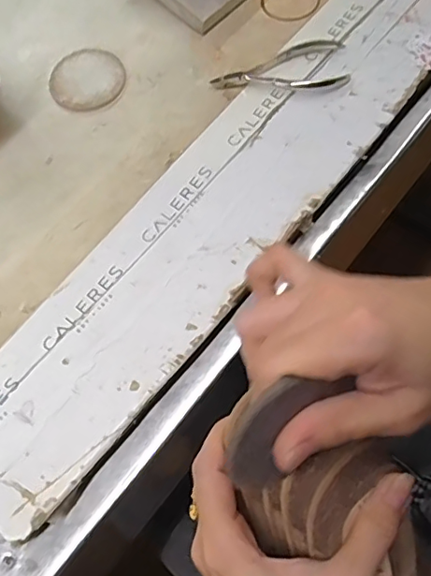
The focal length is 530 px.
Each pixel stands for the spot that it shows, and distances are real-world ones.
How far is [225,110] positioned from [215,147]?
0.03m

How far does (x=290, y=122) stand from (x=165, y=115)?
0.09 m

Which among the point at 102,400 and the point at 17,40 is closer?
the point at 102,400

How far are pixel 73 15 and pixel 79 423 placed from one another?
33.6 cm

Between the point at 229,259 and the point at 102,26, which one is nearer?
the point at 229,259

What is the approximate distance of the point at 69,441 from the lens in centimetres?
31.6

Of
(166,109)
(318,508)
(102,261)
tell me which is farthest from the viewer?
(166,109)

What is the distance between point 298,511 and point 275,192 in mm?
213

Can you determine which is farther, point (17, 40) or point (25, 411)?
point (17, 40)

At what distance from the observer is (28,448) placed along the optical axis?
0.32m

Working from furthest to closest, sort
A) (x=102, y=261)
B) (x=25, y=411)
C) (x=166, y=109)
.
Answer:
(x=166, y=109)
(x=102, y=261)
(x=25, y=411)

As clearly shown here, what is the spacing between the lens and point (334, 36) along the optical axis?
421 millimetres

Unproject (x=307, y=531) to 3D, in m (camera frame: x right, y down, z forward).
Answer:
(0.042, 0.112, 0.242)

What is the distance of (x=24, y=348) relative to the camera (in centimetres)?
34.0

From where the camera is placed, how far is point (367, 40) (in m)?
0.41

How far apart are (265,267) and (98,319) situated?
0.14 meters

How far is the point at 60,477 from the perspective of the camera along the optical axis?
1.011 ft

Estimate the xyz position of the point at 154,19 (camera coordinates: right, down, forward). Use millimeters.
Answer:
(-50, -220, 439)

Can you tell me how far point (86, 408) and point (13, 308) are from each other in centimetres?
8.6

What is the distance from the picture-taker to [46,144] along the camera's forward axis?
401mm

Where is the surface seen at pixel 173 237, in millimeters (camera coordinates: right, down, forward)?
(-28, -34, 363)

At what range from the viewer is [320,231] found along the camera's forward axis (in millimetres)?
376

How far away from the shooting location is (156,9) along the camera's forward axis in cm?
44.1
